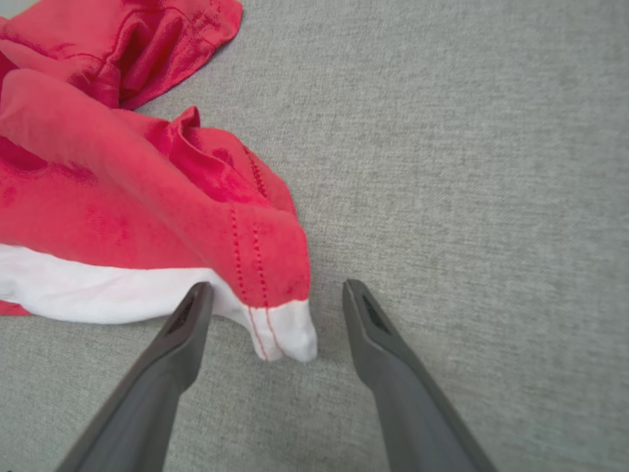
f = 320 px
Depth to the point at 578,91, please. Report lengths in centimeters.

It's 11.5 centimeters away.

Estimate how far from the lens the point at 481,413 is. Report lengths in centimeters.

Its depth is about 8.5 centimeters.

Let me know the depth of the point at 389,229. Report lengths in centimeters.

The camera is 10.9 centimeters from the point at 389,229.

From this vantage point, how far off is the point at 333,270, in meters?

About 0.108 meters from the camera.

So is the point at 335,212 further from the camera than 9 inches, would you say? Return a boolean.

False

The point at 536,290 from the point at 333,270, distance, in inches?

Just about 2.2 inches.

